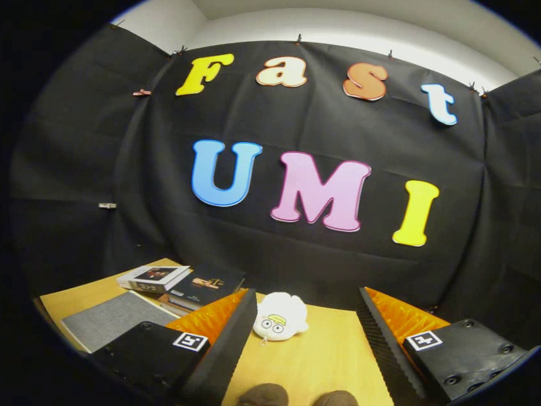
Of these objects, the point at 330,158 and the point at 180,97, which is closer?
the point at 330,158

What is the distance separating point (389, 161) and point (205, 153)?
83.4 centimetres

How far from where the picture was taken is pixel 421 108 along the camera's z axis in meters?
0.719

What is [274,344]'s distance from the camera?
44.8 centimetres

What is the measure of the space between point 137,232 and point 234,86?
41.13 inches

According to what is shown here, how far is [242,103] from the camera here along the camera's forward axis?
0.902 metres

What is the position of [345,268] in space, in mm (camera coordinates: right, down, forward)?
(308, 323, 802)

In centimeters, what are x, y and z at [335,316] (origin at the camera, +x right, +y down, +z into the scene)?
(20.8, 46.2, 60.8)

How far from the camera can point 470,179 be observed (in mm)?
662

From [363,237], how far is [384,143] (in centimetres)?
48.1

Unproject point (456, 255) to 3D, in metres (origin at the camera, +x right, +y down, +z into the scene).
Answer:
(0.885, 0.299, 0.681)

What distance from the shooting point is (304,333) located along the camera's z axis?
19.84 inches

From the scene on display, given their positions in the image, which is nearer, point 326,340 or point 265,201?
point 326,340

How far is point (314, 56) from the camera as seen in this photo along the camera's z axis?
0.831 m

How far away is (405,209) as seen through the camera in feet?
2.452

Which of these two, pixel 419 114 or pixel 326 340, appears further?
pixel 419 114

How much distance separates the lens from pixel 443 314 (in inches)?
24.94

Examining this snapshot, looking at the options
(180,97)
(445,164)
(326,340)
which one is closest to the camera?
(326,340)

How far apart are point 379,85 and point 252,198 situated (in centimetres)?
87.8

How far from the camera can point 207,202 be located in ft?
3.064

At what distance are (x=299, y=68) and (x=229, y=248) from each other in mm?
1064

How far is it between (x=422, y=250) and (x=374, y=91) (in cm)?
89.9

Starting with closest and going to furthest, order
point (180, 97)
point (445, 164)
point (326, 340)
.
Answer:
point (326, 340) → point (445, 164) → point (180, 97)
